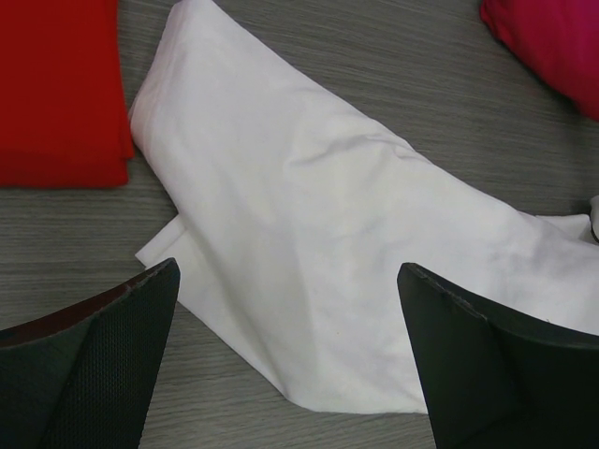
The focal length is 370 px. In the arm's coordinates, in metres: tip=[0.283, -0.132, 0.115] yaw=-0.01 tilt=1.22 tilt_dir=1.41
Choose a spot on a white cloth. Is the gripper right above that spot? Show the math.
White cloth: at (304, 201)
Where the gripper would land: (244, 295)
Gap right in the picture ≈ 0.041 m
Gap up in the picture ≈ 0.068 m
Picture right, in the arm's axes = (cos(yaw), sin(yaw)) = (cos(-0.01), sin(-0.01)) = (1.000, -0.010)
Picture up, in the arm's axes = (-sin(yaw), cos(yaw)) = (0.010, 1.000)
Move = gap right × picture right + gap up × picture up = 0.041 × (1.000, -0.010) + 0.068 × (0.010, 1.000) = (0.042, 0.068) m
New position = tip + move = (0.283, -0.132) + (0.042, 0.068) = (0.325, -0.064) m
Length of the move = √(0.042² + 0.068²) = 0.080 m
Lined up (within 0.02 m)? 0.080 ≥ 0.02, so no
